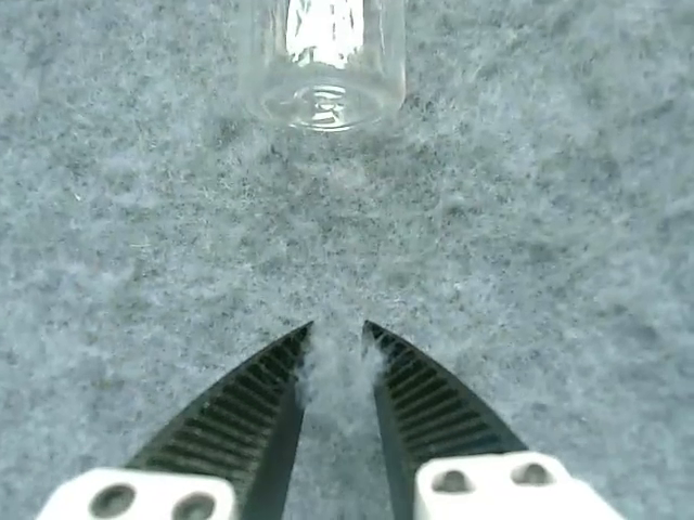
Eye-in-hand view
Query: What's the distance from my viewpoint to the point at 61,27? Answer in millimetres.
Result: Roughly 155 mm from the viewpoint.
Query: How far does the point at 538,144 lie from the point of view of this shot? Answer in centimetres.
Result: Approximately 13 cm.
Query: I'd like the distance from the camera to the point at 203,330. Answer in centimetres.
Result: The camera is 14 cm from the point at 203,330.
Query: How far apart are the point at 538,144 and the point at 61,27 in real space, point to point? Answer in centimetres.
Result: About 15 cm.
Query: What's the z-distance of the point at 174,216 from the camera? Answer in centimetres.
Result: Estimated at 14 cm.
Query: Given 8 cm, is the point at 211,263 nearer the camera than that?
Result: no
